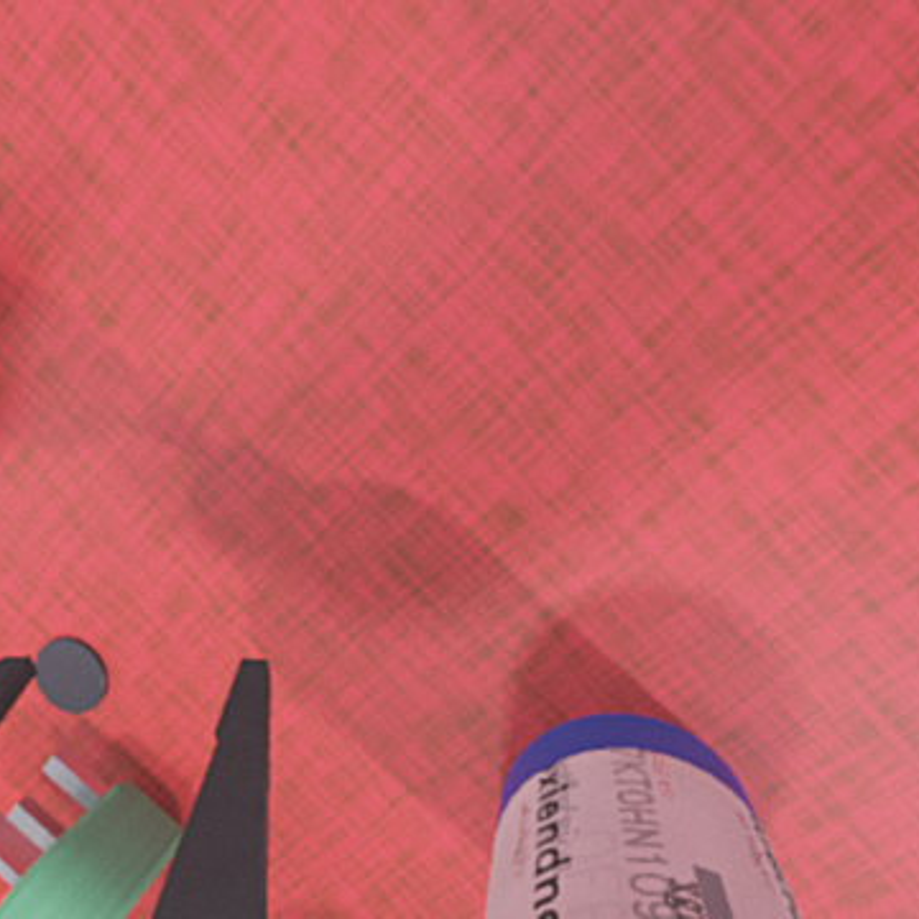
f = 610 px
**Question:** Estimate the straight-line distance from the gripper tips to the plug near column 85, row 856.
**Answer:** ~82mm.

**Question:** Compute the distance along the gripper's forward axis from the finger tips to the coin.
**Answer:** ~47mm.

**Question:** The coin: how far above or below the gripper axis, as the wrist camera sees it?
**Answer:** 56mm down.

